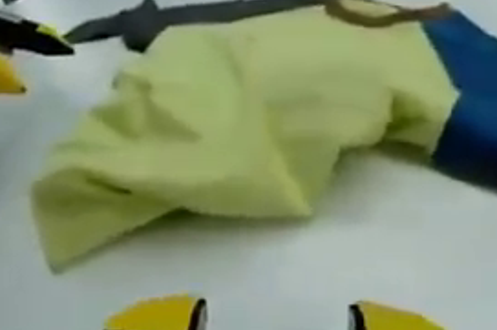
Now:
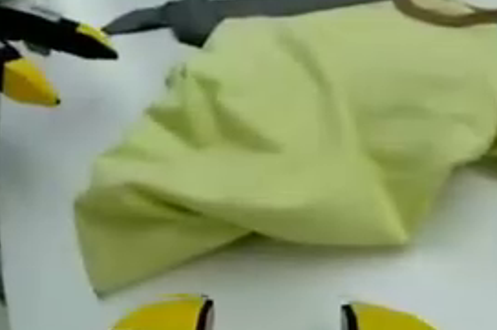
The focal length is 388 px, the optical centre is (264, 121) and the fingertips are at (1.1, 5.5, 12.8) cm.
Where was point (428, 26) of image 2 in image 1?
[351, 26]
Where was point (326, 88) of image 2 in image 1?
[244, 85]
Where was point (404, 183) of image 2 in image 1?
[304, 163]
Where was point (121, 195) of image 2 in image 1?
[71, 181]
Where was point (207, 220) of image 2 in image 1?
[140, 199]
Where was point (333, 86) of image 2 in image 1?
[250, 83]
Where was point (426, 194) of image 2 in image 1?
[321, 172]
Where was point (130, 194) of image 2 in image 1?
[78, 179]
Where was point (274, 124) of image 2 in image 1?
[196, 117]
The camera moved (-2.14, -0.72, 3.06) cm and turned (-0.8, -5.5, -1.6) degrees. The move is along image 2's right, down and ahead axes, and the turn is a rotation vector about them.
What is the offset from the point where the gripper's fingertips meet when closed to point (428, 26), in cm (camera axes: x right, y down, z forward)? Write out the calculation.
Same point in image 1: (351, 26)
Lens distortion: too large to triangulate
Depth ~ 29.2 cm
Right of the camera ~ 13.5 cm
Down from the camera ~ -7.9 cm
Offset = (right, down, depth) - fingertips = (13.5, -7.9, 29.2) - (1.1, 5.5, 12.8) = (12.4, -13.4, 16.4) cm
Is that point where the fingertips would close? no
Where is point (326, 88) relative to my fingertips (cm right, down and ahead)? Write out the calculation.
Same point in image 1: (244, 85)
Lens distortion: small
With the camera's turn undone = (244, 85) rotated by (0.8, 5.5, 1.6) degrees = (282, 80)
Disparity in x = 282 - 326 = -44 px
Pixels from centre = 282 - 264 = 18 px
Depth = (focal length * move right - pixels from centre * move ahead) / disparity = (388 * (-2.14) - 18 * 3.06) / (-44) = (-830.32 - 55.08) / (-44) = -885.4 / (-44) = 20.1 cm
Right of the camera = (x - centre x) * depth / focal length = (326 - 264) * 20.1 / 388 = 3.2 cm
Down from the camera = (y - centre y) * depth / focal length = (88 - 121) * 20.1 / 388 = -1.7 cm
Offset = (right, down, depth) - fingertips = (3.2, -1.7, 20.1) - (1.1, 5.5, 12.8) = (2.1, -7.2, 7.3) cm
Is that point where the fingertips would close? no
